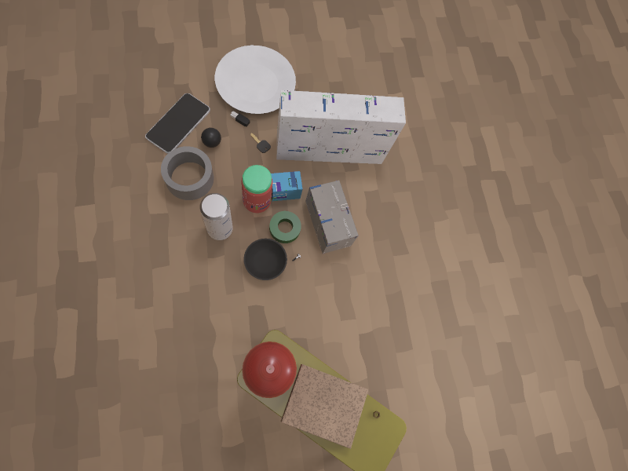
**The plate seen at column 253, row 78 is how far from the phone seen at column 177, row 123? Report lengths in cm.**
around 21.0 cm

**How far does the camera sit from the spot at pixel column 305, row 334? Report lengths in cm.**
around 89.5 cm

**Depth of the bowl seen at column 265, row 259 from the viewer? Report lengths in cm.**
around 92.7 cm

**need distance the key seen at column 261, row 144 to the bowl seen at column 265, row 259
Report lengths in cm.**
around 26.5 cm

**Roughly how far is the spot at pixel column 4, row 84 from the spot at pixel column 324, row 425 in the actual scene? Report lengths in cm.**
around 97.2 cm

**What distance is the phone seen at column 177, row 123 from the camera at? Report lengths in cm.**
around 98.9 cm

